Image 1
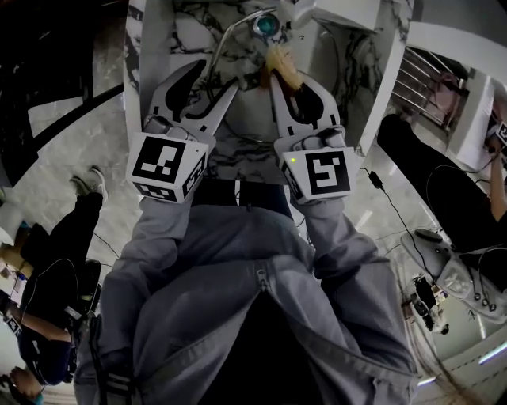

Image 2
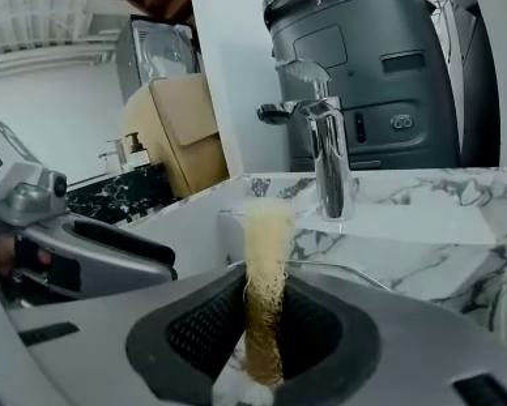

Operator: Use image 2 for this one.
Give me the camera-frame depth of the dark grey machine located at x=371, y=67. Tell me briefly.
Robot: Around 15.7 inches.
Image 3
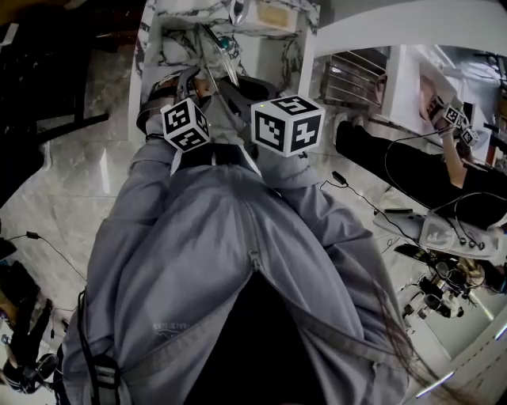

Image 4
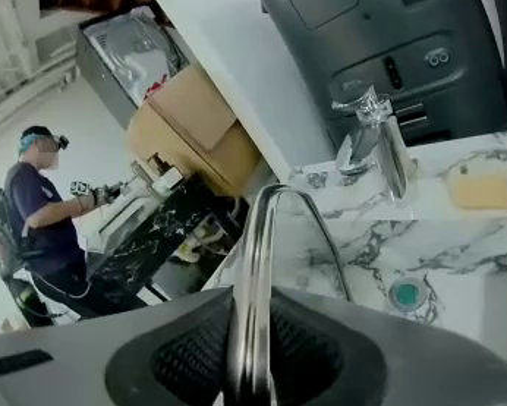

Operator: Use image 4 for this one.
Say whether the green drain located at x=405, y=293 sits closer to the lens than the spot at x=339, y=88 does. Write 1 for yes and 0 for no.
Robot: 1
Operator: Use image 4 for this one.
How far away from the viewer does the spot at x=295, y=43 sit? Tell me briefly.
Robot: Somewhere near 21.3 inches.
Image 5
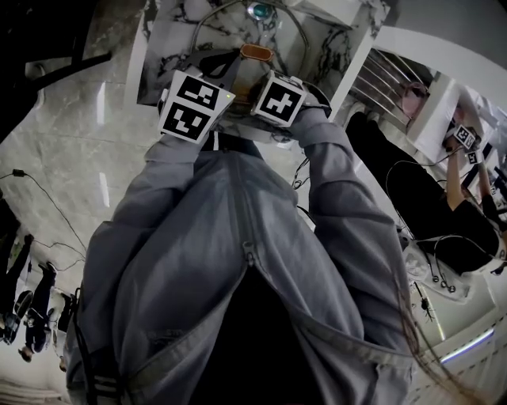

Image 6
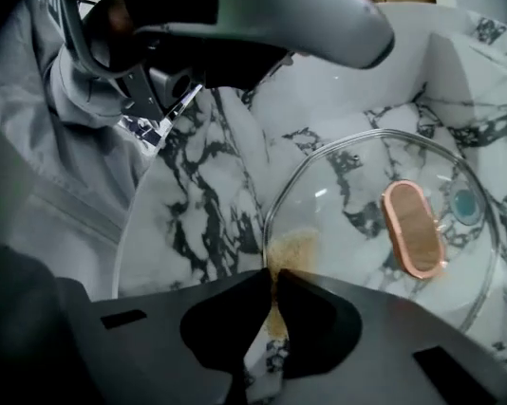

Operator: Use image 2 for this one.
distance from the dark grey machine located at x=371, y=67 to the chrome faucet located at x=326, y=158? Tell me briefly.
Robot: About 16.8 inches.
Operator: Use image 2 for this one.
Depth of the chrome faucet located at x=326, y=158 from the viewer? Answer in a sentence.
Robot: The camera is 8.5 inches from the chrome faucet located at x=326, y=158.
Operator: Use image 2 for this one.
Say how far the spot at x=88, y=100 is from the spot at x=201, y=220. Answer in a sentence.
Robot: I get 133.0 inches.
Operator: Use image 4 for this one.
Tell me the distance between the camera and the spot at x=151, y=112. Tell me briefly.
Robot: Around 25.4 inches.
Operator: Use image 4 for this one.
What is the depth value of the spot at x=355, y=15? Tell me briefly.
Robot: Estimated at 15.5 inches.
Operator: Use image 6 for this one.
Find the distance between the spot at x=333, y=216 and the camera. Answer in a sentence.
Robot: It's 6.4 inches away.
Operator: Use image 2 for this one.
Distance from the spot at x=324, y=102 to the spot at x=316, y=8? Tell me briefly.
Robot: Estimated: 20.7 inches.
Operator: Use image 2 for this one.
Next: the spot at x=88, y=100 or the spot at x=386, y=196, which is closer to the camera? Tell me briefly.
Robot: Should be the spot at x=386, y=196.
